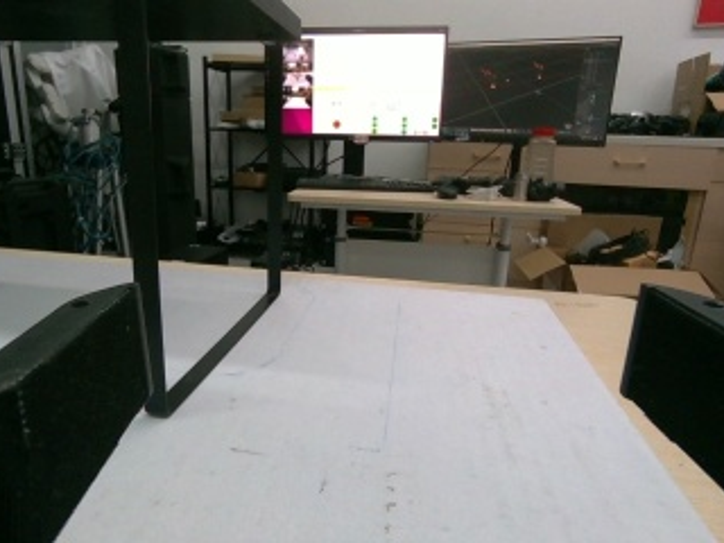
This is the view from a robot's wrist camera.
The distance between the lens and pixel 123,464 is 0.2 m.
From pixel 645,467 to pixel 123,464 it is 0.2 m.
Along the camera's viewing axis, pixel 227,204 is 3.4 m out.
Along the camera's viewing axis, pixel 435,168 is 2.6 m out.
From where the picture was taken, pixel 401,202 is about 1.3 m away.
The depth of pixel 326,118 is 1.7 m.
